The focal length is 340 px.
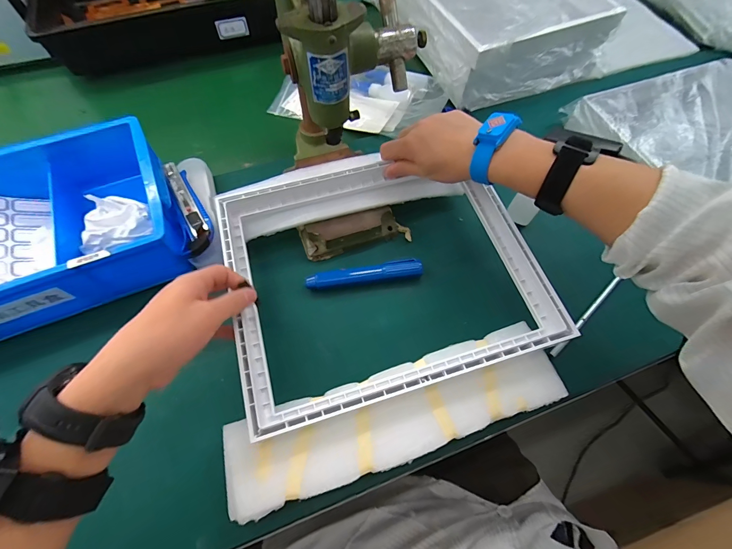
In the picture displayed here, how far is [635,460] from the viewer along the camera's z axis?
97.2 centimetres

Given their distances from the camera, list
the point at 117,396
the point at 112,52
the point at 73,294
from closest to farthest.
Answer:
1. the point at 117,396
2. the point at 73,294
3. the point at 112,52

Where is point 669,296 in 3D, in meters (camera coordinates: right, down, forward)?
(0.240, 0.017, 0.269)

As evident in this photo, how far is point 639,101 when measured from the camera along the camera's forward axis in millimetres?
483

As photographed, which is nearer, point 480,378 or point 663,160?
point 480,378

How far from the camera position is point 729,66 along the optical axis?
1.670 ft

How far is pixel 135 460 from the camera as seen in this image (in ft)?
1.052

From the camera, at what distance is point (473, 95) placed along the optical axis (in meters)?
0.524

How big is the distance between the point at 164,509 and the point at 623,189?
49.3 cm

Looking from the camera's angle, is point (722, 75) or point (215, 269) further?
point (722, 75)

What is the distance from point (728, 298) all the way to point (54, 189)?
65.0 cm

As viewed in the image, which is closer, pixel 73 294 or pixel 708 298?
pixel 708 298

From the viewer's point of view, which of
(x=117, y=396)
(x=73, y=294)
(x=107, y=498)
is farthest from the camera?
(x=73, y=294)

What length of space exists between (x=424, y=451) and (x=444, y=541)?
19.5 centimetres

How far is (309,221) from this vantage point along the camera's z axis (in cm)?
42.7

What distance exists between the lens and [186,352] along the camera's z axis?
0.856 ft

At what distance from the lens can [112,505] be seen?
11.76 inches

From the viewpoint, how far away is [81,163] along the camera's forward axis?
439 millimetres

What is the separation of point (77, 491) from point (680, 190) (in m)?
0.476

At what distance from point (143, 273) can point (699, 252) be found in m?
0.529

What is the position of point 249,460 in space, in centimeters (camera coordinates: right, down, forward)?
(-10.5, 16.8, 30.7)

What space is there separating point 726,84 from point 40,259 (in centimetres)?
95.8

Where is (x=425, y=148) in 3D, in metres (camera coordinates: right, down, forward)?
(0.065, -0.138, 0.370)
